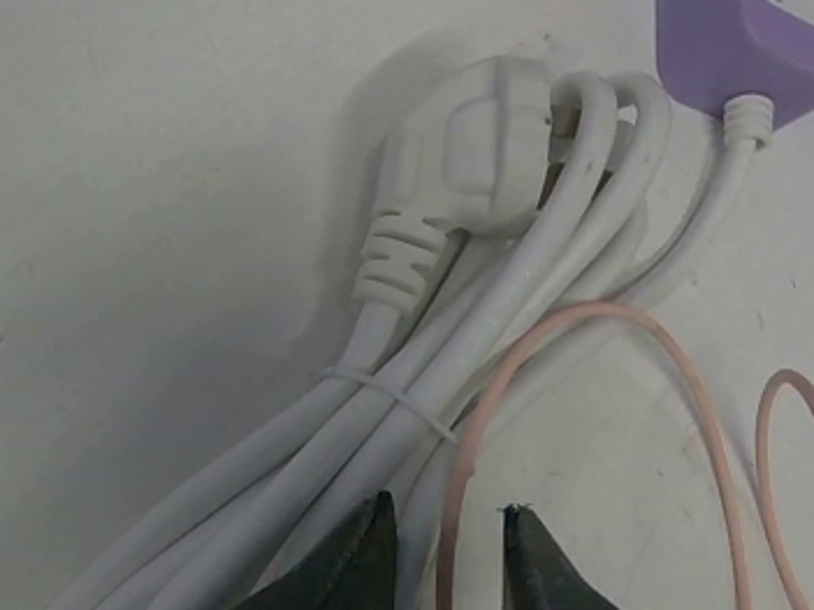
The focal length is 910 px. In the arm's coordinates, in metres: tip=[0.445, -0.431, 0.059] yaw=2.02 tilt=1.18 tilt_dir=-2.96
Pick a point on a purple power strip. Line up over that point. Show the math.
Purple power strip: pixel (731, 38)
Where the gripper would land: (353, 540)
Offset right in the image ≈ 0.085 m
Offset up in the image ≈ 0.128 m
Image right, in the arm's axes = (cos(yaw), sin(yaw)) = (cos(2.02), sin(2.02)) = (-0.434, 0.901)
Image up, in the arm's axes = (-sin(yaw), cos(yaw)) = (-0.901, -0.434)
Move = offset right × image right + offset up × image up = 0.085 × (-0.434, 0.901) + 0.128 × (-0.901, -0.434) = (-0.152, 0.021) m
Target = tip + move = (0.445, -0.431) + (-0.152, 0.021) = (0.293, -0.410) m
Distance to move = √((-0.152)² + 0.021²) = 0.153 m
Lined up before the move (within 0.02 m)? 0.153 ≥ 0.02, so no
